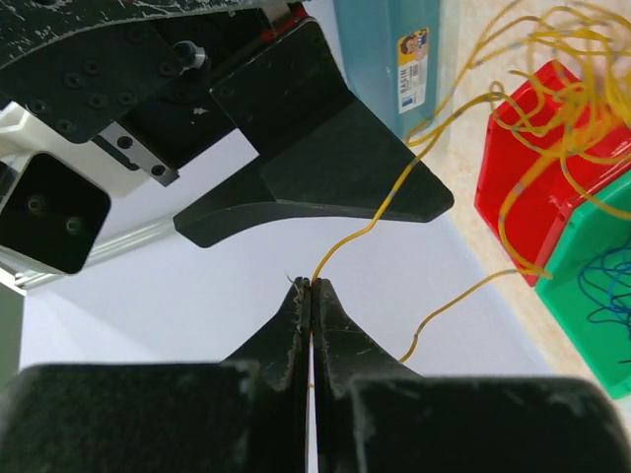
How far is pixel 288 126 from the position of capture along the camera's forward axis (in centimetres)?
18.8

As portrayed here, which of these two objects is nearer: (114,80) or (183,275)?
(114,80)

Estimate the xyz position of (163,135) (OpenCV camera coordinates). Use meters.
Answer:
(-0.067, -0.045, 0.188)

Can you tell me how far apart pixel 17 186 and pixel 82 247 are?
36mm

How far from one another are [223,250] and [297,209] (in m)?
0.787

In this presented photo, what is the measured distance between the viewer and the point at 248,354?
84 mm

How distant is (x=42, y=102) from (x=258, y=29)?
8.3cm

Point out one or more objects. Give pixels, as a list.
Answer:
- cables (595, 74)

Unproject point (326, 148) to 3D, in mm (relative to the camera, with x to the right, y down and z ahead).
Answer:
(5, -36, 175)

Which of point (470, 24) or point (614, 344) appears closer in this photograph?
point (614, 344)

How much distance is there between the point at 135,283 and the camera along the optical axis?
93.3cm

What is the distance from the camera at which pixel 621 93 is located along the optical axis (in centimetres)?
34.0

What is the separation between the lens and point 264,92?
0.173m

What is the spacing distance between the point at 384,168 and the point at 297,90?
52mm

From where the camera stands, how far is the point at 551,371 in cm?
65.3

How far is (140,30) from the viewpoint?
0.454 feet

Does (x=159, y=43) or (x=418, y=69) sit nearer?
(x=159, y=43)

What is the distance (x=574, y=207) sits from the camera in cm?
32.7
